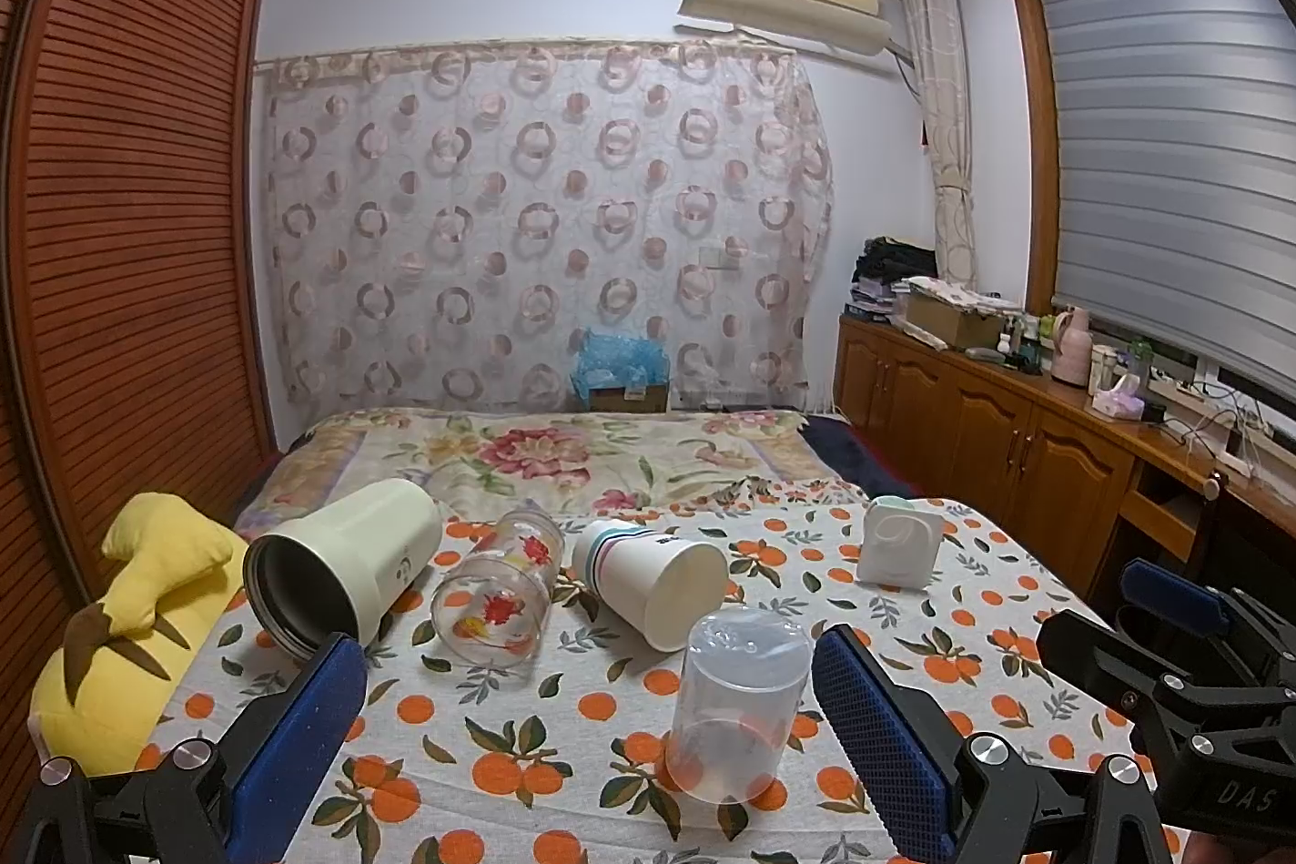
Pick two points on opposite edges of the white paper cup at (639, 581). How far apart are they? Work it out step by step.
True size ≈ 5.8 cm
Edge pixels: (614, 609), (679, 538)
Apparent size = √((679 - 614)² + (609 - 538)²) = 96 px
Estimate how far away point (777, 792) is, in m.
0.23
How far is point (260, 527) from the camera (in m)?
0.86
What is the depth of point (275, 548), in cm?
30.1
